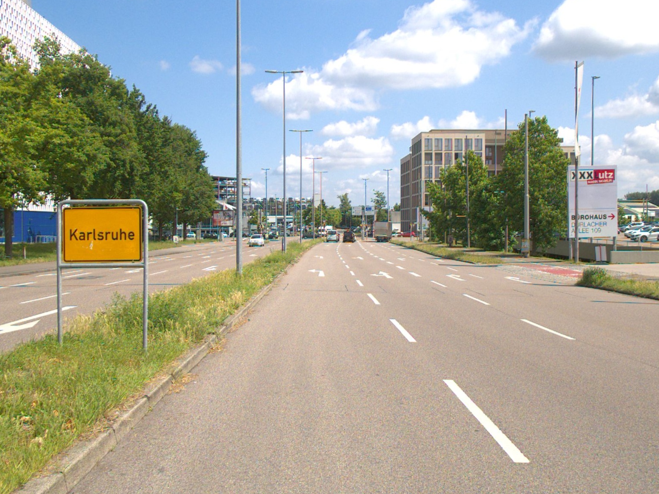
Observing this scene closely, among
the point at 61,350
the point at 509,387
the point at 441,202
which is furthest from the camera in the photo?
the point at 441,202

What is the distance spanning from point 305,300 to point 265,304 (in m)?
1.65

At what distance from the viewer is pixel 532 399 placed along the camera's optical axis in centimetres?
665

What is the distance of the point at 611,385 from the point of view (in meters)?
7.28

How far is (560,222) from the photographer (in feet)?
170

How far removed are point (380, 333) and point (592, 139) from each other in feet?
167

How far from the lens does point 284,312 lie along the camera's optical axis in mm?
14182

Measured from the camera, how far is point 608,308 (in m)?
16.3

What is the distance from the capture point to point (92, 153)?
4354 cm

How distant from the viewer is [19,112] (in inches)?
1482

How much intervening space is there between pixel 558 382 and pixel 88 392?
4844mm

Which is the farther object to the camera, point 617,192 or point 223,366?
point 617,192

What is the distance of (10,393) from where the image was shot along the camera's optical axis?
5.24 meters

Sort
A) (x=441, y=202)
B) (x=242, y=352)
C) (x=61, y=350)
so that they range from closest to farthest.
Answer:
(x=61, y=350)
(x=242, y=352)
(x=441, y=202)

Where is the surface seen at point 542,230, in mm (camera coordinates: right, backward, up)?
(15961, -51911, 1188)

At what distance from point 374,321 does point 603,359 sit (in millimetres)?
4710

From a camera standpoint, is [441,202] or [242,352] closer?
[242,352]

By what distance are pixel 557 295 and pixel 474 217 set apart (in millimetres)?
46046

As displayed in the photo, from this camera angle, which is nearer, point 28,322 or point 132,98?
point 28,322

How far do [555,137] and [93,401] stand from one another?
51.3 metres

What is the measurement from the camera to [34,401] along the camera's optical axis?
5241 millimetres

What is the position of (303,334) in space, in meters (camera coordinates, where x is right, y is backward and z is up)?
(-0.41, -10.84, -1.30)

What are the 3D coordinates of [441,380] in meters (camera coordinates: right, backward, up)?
(1.20, -7.38, -1.36)
